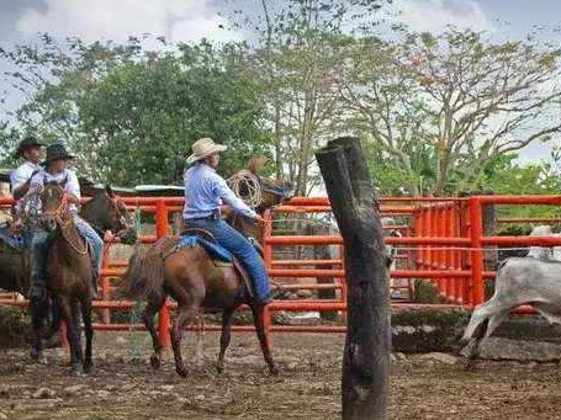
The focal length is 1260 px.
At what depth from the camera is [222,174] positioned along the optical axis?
1088 inches

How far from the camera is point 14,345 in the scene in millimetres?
12181

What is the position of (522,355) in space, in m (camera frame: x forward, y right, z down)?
(10.72, 2.06, 1.24)

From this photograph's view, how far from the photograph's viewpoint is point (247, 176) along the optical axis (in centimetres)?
1043

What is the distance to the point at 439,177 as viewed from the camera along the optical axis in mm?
28810

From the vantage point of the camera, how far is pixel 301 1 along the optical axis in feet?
95.2

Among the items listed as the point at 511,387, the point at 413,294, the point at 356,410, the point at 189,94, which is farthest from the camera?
the point at 189,94

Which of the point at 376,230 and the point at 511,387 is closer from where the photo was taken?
the point at 376,230

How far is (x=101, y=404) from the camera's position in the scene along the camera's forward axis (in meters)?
8.26

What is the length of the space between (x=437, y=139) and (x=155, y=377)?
65.6 ft

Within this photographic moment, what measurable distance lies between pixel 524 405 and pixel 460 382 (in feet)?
4.64

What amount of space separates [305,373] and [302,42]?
19336 millimetres

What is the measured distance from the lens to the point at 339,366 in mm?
10607

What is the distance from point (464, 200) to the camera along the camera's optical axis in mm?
11409

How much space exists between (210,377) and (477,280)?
2.69 metres

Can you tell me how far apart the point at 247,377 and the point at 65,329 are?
9.15ft

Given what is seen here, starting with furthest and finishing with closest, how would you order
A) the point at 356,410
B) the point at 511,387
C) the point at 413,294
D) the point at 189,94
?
the point at 189,94 > the point at 413,294 > the point at 511,387 > the point at 356,410

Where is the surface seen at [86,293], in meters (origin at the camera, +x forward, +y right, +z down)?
(10.26, -1.57, 0.68)

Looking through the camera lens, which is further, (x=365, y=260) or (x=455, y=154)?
(x=455, y=154)

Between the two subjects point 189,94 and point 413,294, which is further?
point 189,94

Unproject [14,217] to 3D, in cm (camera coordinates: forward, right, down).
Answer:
(1057, -221, 6)

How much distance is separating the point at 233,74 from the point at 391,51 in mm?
3611

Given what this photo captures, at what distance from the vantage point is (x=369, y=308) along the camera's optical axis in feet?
21.5
